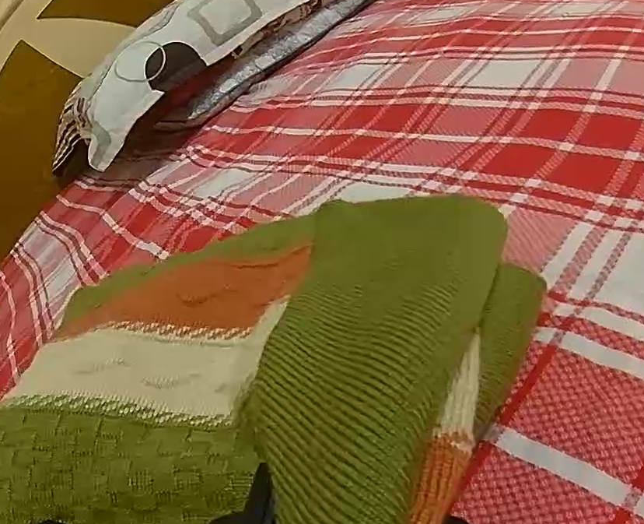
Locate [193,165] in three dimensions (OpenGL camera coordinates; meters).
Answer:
(-0.125, 0.098, -0.454)

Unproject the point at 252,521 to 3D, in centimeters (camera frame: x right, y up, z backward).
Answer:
(-1.4, -5.0, -8.4)

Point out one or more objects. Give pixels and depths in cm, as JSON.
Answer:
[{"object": "plain green sleeve", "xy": [369, 362], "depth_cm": 11.3}]

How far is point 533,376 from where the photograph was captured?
13.5cm

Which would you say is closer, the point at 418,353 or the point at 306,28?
the point at 418,353

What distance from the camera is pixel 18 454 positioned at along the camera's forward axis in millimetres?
124

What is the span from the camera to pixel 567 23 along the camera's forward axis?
321mm

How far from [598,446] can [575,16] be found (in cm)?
37.0

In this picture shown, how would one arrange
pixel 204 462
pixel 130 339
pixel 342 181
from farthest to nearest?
pixel 342 181
pixel 130 339
pixel 204 462

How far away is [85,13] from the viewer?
2.290 feet

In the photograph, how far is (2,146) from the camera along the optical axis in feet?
2.209

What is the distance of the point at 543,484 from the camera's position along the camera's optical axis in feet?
0.355

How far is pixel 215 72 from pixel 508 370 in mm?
536

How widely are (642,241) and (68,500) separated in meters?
0.215

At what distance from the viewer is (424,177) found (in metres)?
0.245

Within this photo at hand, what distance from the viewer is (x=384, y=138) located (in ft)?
0.991

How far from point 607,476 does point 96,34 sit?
36.08 inches

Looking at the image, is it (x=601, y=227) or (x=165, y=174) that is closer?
(x=601, y=227)
